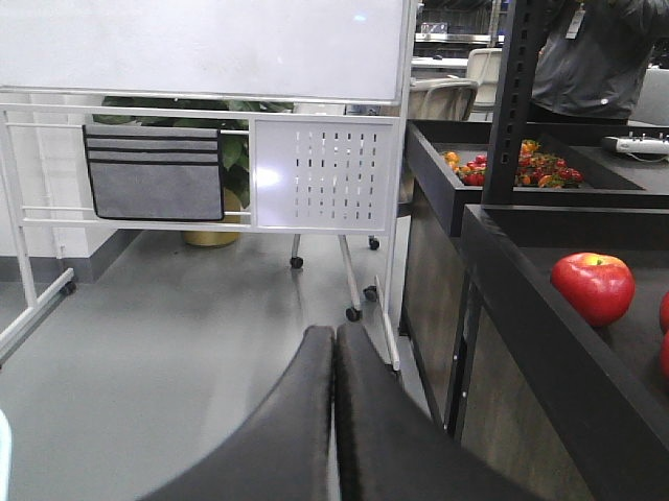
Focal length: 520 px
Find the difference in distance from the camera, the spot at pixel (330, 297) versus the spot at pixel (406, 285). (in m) Just about 0.33 meters.
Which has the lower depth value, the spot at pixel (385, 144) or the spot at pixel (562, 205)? The spot at pixel (562, 205), it seems.
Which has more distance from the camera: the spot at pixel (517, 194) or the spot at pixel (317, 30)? My answer is the spot at pixel (317, 30).
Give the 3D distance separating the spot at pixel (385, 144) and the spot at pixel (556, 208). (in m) About 0.73 meters apart.
